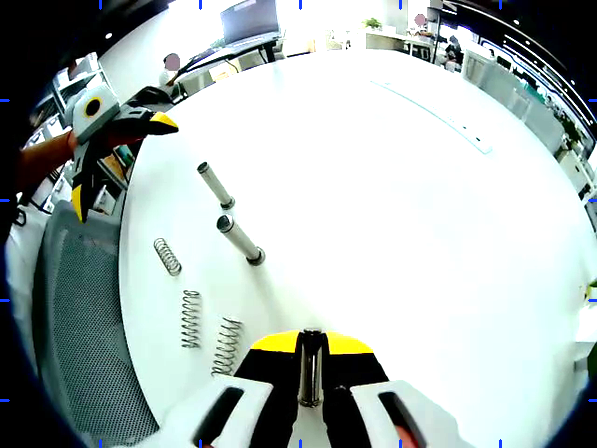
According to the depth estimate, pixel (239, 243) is 0.132m from the camera.
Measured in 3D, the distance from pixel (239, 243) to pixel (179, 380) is 0.148m.
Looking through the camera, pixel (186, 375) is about 0.123m away.
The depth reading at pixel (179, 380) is 0.121m.
